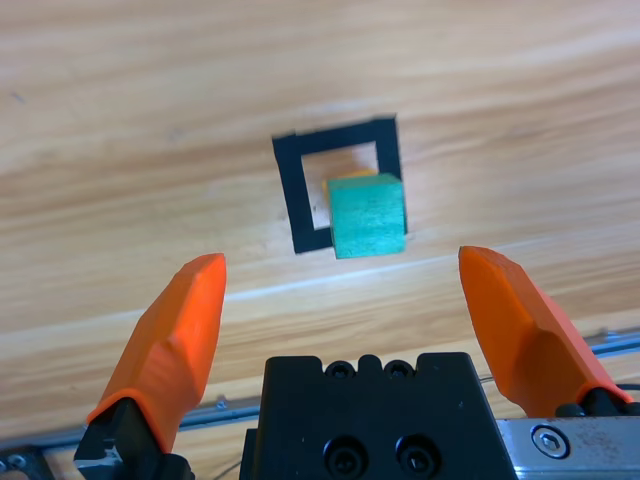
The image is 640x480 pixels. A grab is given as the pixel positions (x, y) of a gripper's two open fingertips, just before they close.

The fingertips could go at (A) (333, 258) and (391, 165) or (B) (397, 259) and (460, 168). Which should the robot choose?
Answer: A

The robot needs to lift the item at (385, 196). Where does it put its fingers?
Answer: [[313, 219], [409, 205]]

